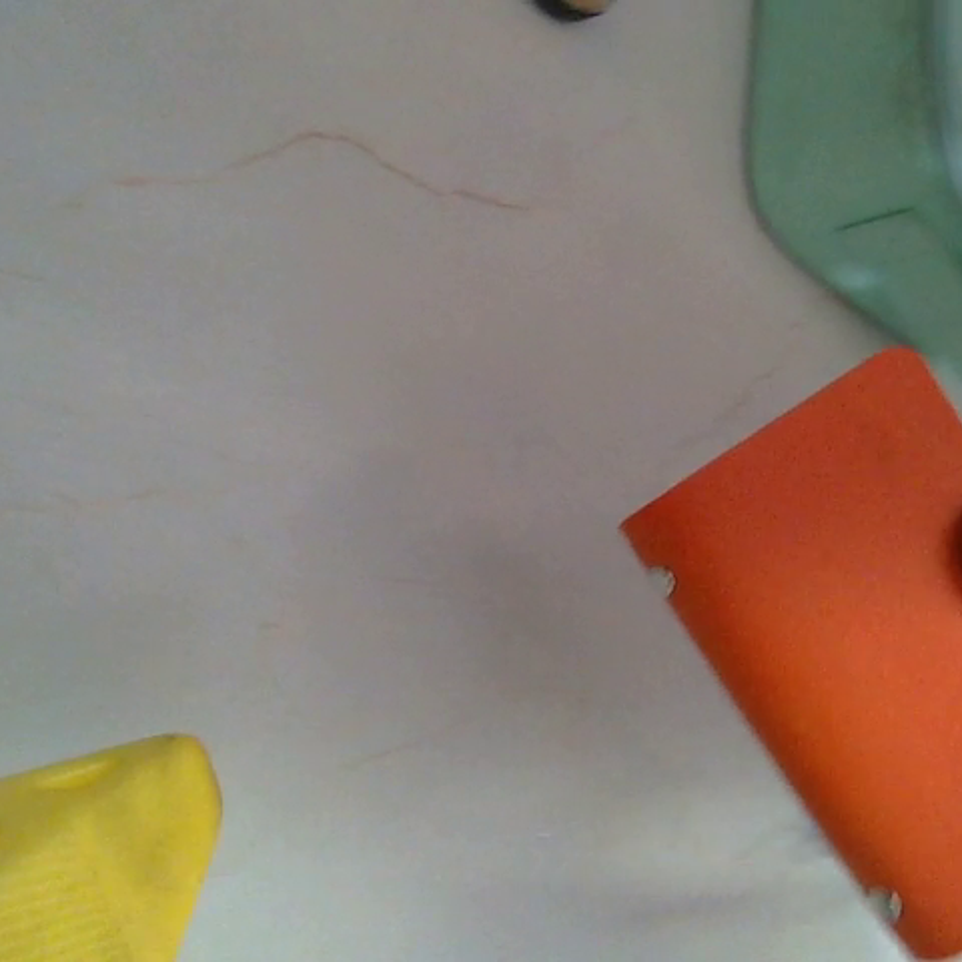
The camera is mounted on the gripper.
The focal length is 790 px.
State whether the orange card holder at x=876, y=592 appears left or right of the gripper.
Going by the photo, right.
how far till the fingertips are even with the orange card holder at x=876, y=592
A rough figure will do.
6 cm along the approach axis.
